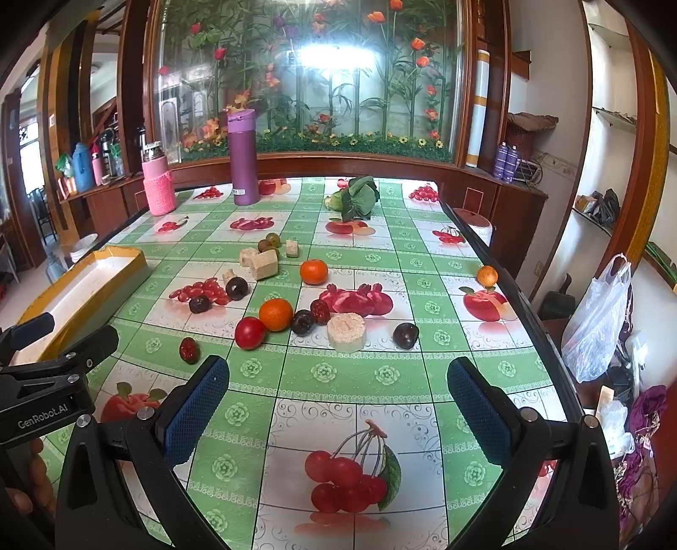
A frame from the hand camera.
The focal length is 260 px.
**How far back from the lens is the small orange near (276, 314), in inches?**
around 9.8 in

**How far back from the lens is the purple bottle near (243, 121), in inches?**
around 17.5 in

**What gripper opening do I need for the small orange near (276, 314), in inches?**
around 1.3 in

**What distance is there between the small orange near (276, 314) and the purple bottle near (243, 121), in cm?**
around 43.9 cm

